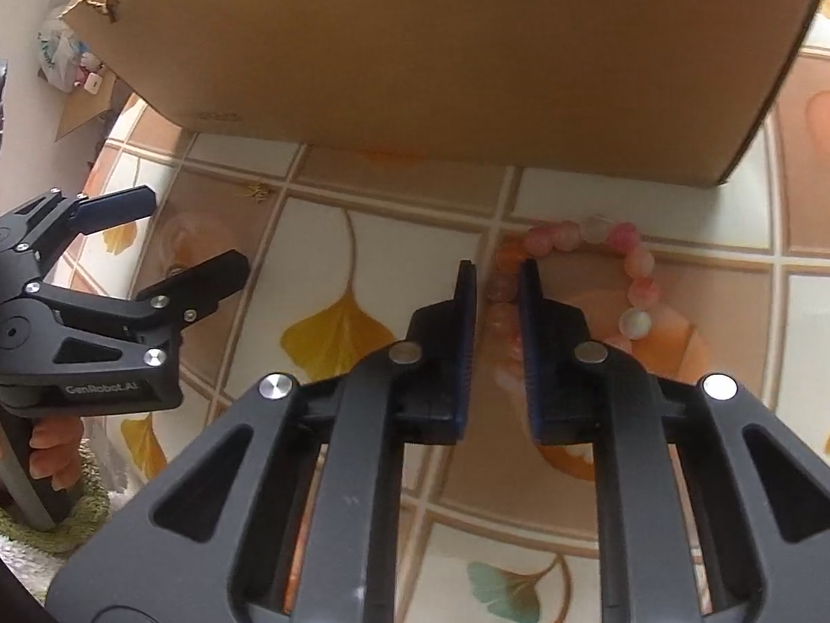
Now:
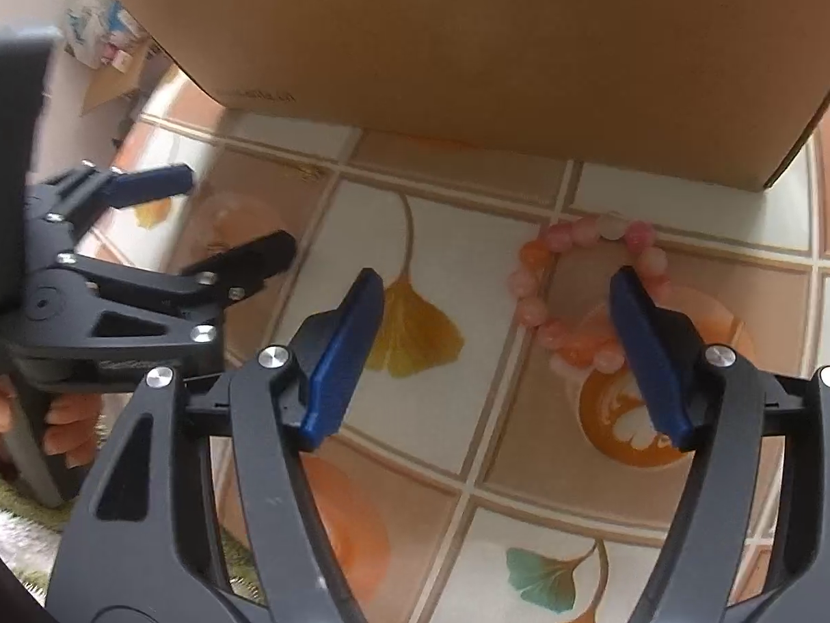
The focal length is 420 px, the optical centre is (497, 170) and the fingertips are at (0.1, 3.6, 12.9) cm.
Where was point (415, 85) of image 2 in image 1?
[344, 99]
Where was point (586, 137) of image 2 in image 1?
[524, 141]
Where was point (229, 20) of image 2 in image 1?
[166, 45]
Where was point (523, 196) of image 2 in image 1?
[462, 206]
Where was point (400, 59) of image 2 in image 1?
[325, 74]
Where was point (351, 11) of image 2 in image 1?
[270, 30]
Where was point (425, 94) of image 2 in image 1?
[356, 107]
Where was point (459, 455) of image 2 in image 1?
[413, 470]
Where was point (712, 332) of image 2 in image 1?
[662, 340]
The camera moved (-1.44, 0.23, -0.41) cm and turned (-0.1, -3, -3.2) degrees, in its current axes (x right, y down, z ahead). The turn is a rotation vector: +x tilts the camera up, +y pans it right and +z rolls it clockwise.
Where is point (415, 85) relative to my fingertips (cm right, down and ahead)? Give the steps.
In image 1: (344, 99)
Lens distortion: too large to triangulate
Depth by eye: about 13.8 cm
Right of the camera: about -2.8 cm
Down from the camera: about -2.9 cm
Offset = (right, down, depth) - fingertips = (-2.8, -2.9, 13.8) - (0.1, 3.6, 12.9) = (-2.9, -6.5, 0.9) cm
Between the fingers? no
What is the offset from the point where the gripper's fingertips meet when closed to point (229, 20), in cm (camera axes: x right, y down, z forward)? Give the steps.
In image 1: (166, 45)
Lens distortion: too large to triangulate
Depth by eye: about 12.8 cm
Right of the camera: about -10.2 cm
Down from the camera: about -5.6 cm
Offset = (right, down, depth) - fingertips = (-10.2, -5.6, 12.8) - (0.1, 3.6, 12.9) = (-10.3, -9.2, -0.1) cm
Between the fingers? no
